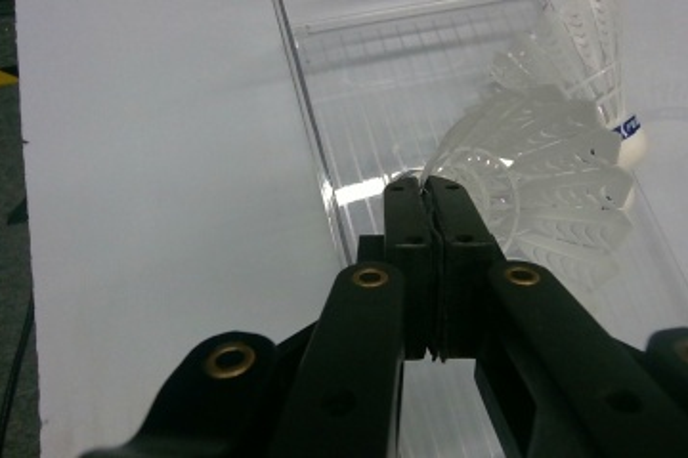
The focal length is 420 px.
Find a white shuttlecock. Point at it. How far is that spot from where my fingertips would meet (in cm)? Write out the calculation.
Where the fingertips would meet: at (410, 211), depth ≈ 10.8 cm
White shuttlecock: at (528, 151), depth ≈ 14.9 cm
Ahead = object depth - fingertip depth = 14.9 - 10.8 = 4.1 cm
Right of the fingertips ≈ 4.4 cm
Down from the fingertips ≈ -2.3 cm
Distance = sqrt(ahead^2 + right^2 + down^2) = sqrt(4.1^2 + 4.4^2 + (-2.3)^2) = 6.4 cm
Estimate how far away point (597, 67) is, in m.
0.17
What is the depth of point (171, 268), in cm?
17.8
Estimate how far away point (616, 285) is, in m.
0.19
